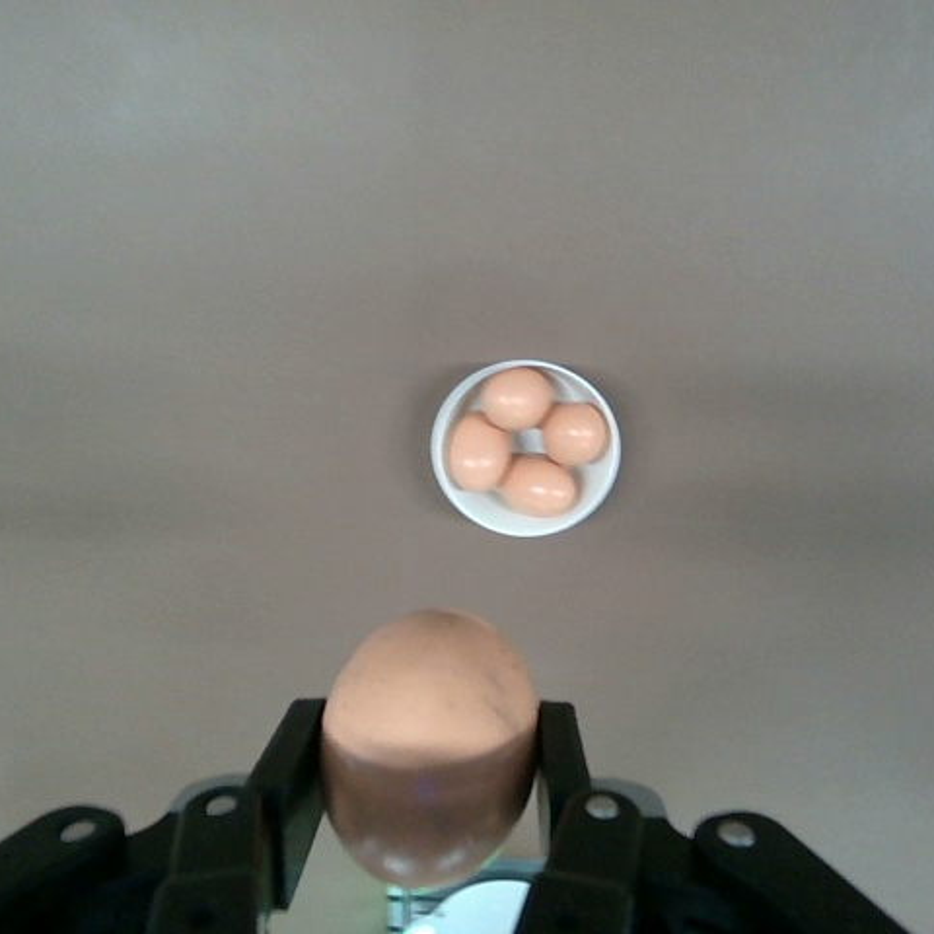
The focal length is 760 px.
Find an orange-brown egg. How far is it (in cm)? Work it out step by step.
Location: (573, 432)
Edges: (543, 434), (608, 434)
Size in pixels = 608 - 543 = 65 px
Physical size: about 4.1 cm
Depth = focal length * physical size / size in pixels = 760 * 4.1 / 65 = 47.9 cm
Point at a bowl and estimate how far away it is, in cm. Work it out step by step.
Location: (487, 510)
Edges: (431, 448), (619, 448)
Size in pixels = 619 - 431 = 188 px
Physical size: about 12.3 cm
Depth = focal length * physical size / size in pixels = 760 * 12.3 / 188 = 49.7 cm
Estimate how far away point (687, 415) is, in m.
0.522
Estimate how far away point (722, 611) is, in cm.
57.2
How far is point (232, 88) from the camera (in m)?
0.463
